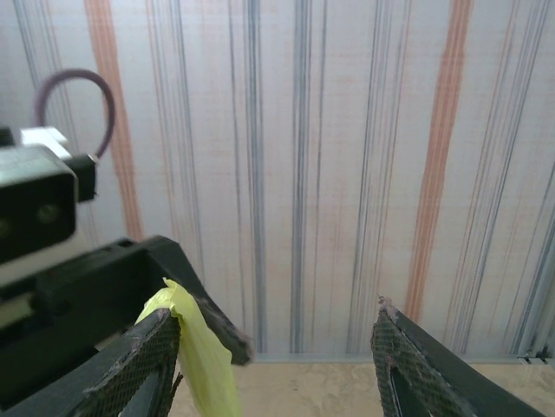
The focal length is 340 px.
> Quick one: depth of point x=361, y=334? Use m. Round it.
Looks like 0.69 m.
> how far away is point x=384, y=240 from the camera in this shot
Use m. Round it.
Depth: 0.61 m.
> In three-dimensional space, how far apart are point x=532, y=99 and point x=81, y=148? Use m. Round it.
About 0.73 m, straight-line.
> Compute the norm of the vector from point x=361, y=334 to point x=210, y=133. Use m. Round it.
Approximately 0.49 m.
